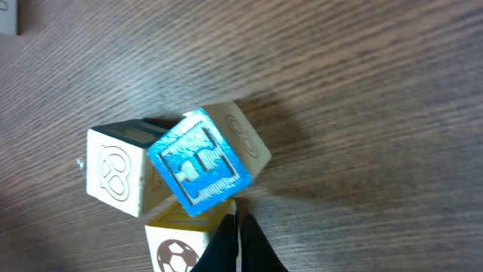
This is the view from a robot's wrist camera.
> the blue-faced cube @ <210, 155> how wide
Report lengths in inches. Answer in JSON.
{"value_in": 1.6}
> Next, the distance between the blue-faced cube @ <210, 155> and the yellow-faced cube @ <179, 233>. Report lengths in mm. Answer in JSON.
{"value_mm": 34}
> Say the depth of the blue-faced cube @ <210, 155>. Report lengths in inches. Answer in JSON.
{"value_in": 3.2}
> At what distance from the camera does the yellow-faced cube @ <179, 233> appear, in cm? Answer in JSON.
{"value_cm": 9.1}
